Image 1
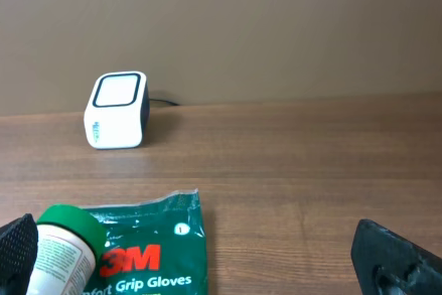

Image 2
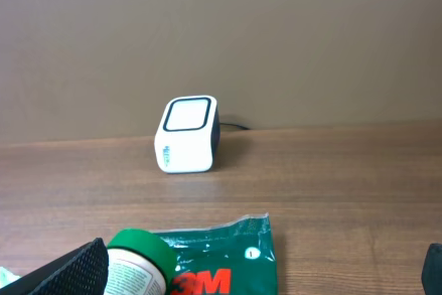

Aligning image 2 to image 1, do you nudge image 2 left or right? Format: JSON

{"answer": "left"}

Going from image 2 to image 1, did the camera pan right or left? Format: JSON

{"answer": "right"}

